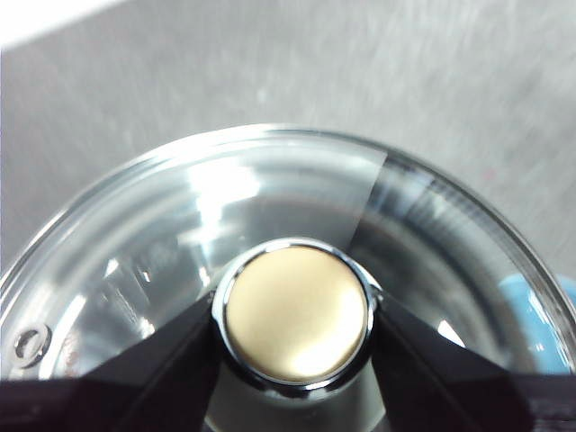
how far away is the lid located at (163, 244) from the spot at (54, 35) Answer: about 48.6 centimetres
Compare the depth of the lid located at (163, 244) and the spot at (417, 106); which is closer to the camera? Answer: the lid located at (163, 244)
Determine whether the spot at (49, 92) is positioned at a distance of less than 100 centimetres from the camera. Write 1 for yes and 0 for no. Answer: 1
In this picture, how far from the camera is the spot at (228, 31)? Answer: about 55.2 centimetres
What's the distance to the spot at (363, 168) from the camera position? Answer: about 20.8 centimetres
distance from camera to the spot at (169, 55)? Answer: about 51.8 centimetres
